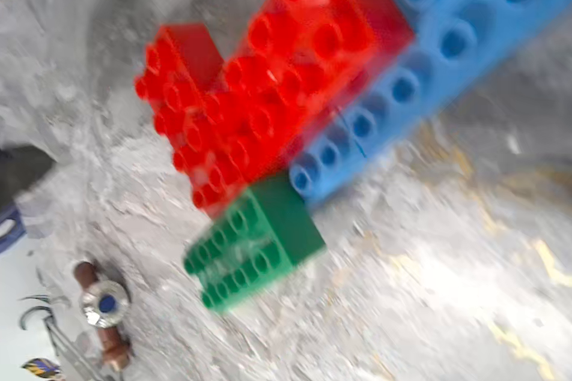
is the green brick thinner than 6.5 cm across
yes
what is distance of the green brick to the camera
around 14.1 cm
